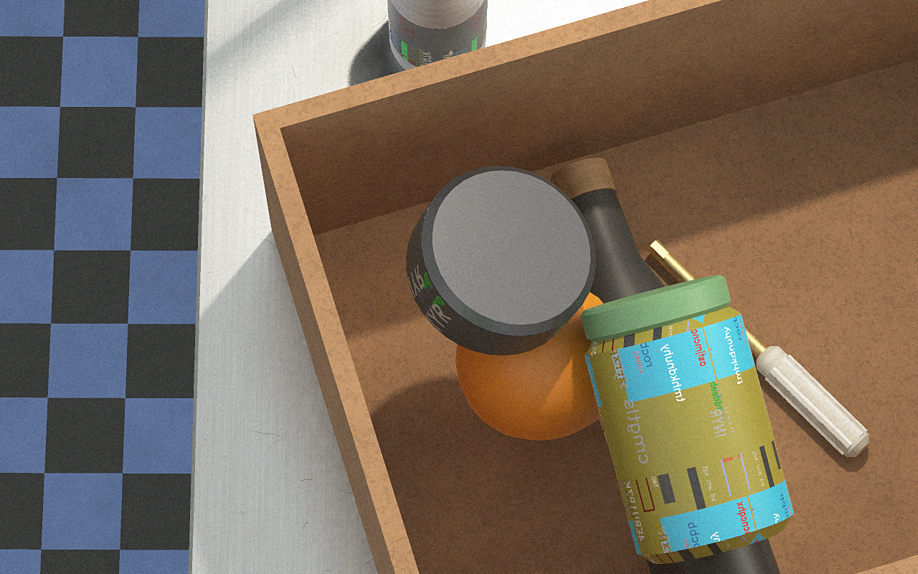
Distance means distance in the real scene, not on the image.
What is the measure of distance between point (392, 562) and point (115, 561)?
957mm

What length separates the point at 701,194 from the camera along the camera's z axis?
5.586 feet

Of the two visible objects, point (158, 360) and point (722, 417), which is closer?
point (722, 417)

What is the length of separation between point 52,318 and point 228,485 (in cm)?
82.4

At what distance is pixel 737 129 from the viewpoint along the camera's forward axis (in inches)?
67.45

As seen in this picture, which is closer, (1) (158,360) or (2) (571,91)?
(2) (571,91)

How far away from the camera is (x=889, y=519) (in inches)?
65.00

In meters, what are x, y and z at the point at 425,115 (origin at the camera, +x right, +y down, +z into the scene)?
(-0.016, -0.082, 1.579)

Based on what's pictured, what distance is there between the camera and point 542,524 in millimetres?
1650

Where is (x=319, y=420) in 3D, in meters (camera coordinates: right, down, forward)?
(-0.071, 0.068, 1.669)

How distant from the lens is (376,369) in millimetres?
1674

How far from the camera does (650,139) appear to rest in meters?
1.71

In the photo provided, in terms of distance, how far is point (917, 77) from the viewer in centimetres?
172.2

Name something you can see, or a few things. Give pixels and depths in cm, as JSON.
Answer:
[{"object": "jar", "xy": [685, 421], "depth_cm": 150.5}, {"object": "can", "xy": [500, 260], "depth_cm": 152.5}]

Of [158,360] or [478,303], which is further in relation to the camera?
[158,360]

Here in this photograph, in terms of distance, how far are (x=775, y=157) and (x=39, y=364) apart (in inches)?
34.90

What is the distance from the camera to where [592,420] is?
1.58 m

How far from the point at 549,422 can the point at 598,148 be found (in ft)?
0.64
